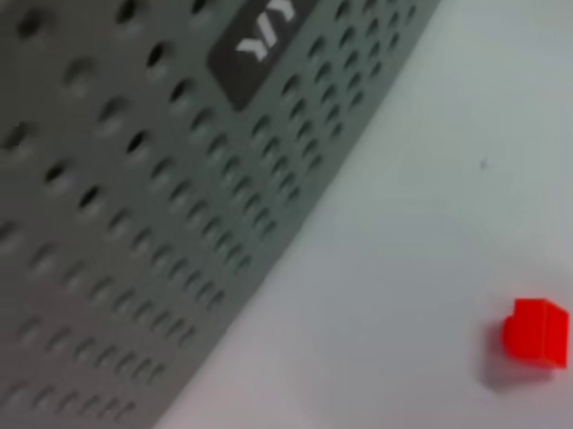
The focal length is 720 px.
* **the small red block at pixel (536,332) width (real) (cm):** 2
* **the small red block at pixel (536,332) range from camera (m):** 0.19
